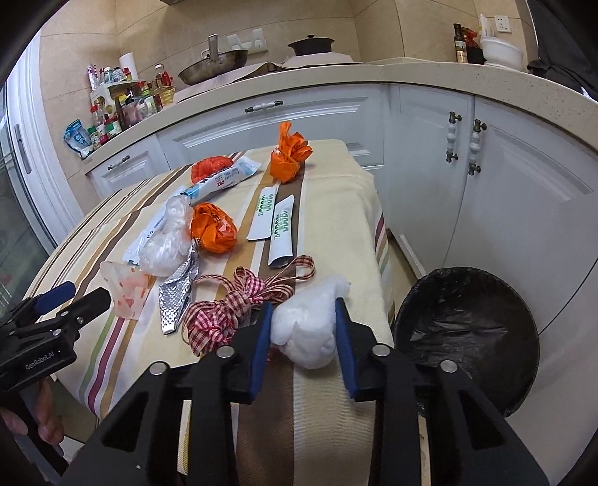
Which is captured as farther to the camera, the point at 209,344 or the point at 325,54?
the point at 325,54

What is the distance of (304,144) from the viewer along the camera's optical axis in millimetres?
305

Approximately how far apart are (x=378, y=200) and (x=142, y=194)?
0.487 m

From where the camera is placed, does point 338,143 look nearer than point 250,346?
No

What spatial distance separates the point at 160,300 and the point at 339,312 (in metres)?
0.134

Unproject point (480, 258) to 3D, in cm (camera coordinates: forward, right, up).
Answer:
(39.5, 39.2, -1.4)

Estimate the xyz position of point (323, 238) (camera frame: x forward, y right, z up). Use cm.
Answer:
(19.2, 1.8, 1.1)

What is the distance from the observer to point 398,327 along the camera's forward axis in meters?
0.299

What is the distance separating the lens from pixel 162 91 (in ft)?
2.322

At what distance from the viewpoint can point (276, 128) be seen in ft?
2.156

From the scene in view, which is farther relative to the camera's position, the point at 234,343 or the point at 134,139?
the point at 134,139

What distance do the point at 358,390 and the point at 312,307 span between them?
0.166 ft

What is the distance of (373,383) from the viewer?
0.065 meters

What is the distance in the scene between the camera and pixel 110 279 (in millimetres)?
137

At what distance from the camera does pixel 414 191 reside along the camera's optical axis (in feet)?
2.169

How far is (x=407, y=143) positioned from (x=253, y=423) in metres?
0.758

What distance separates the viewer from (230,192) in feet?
0.988
